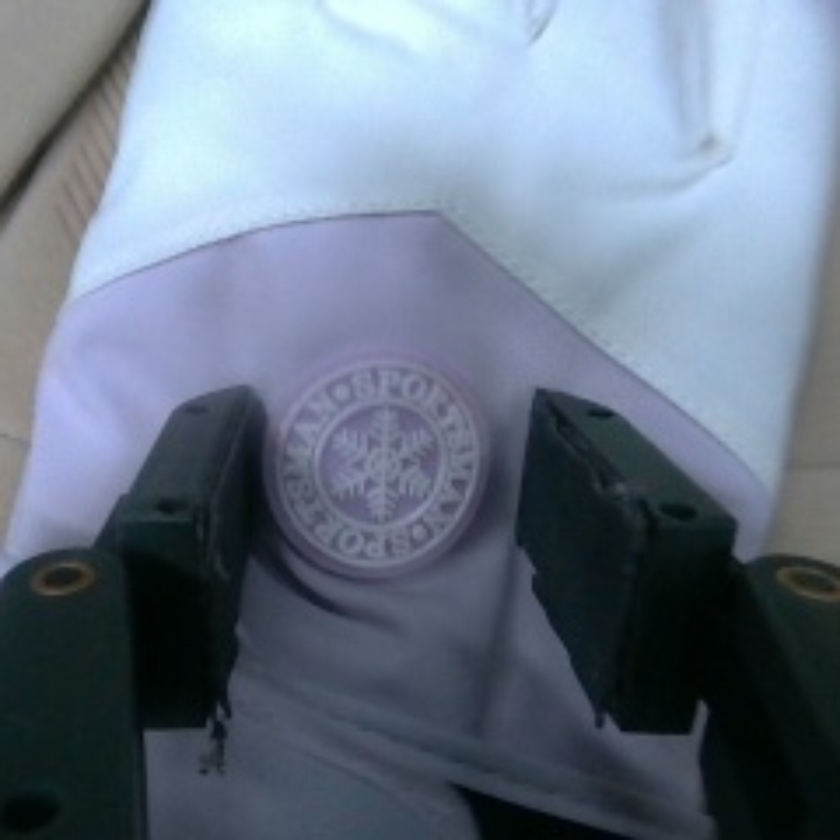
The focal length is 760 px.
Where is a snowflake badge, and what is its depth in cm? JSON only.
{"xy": [379, 446], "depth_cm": 9.8}
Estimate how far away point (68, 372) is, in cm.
10.6
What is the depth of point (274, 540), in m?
0.100
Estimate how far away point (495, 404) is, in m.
0.104
